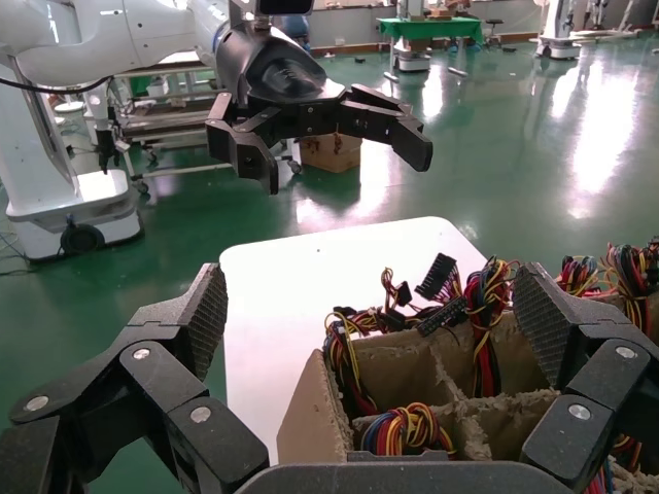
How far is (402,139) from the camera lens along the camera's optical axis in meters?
0.297

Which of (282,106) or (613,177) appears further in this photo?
(613,177)

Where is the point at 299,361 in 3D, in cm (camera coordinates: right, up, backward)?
(-5.0, -18.9, -73.8)

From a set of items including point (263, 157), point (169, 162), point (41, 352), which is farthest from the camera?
point (169, 162)

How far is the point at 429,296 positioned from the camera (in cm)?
45.4

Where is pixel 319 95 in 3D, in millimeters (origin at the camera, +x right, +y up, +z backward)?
(-7, 114, -339)

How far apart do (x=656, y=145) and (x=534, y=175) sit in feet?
3.564

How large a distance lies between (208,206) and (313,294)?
5.894 feet

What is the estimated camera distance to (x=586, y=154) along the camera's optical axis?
9.753 ft

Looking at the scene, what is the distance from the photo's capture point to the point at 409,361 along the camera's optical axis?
1.381ft

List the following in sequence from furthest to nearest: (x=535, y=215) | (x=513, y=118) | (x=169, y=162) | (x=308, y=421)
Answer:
(x=513, y=118), (x=169, y=162), (x=535, y=215), (x=308, y=421)

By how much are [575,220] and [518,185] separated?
458 mm

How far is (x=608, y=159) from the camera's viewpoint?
2.911 metres

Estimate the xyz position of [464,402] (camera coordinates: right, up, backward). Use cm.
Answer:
(11.1, -12.8, -36.3)

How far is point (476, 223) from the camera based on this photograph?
2.282 meters

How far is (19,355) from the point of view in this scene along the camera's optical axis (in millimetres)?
1584

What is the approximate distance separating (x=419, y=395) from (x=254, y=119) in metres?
0.297

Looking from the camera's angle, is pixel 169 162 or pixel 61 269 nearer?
pixel 61 269

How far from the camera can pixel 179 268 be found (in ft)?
6.644

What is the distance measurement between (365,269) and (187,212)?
176.8 cm

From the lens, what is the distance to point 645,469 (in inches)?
13.86

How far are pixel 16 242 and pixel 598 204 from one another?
3042 mm

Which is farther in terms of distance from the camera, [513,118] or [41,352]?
[513,118]
